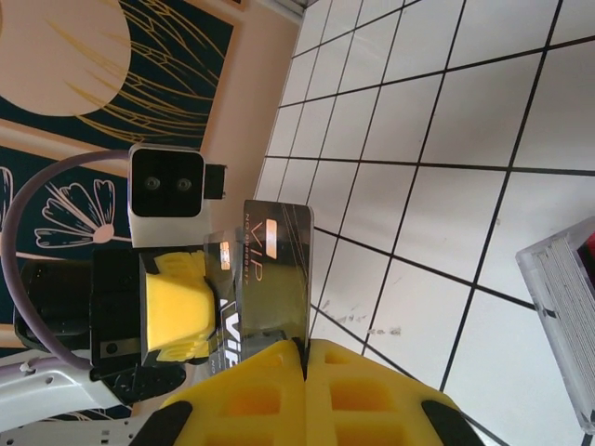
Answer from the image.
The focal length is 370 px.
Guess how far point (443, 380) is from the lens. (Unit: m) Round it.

~0.31 meters.

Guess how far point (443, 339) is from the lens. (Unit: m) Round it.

~0.32 meters.

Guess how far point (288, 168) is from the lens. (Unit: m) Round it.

~0.63 meters.

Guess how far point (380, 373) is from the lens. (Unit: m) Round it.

~0.07 meters.

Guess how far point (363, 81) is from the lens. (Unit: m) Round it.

~0.50 meters.

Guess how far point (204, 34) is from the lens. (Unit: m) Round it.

~0.71 meters.

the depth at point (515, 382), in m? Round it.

~0.26 meters.

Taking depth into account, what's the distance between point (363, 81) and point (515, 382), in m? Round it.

~0.39 meters.

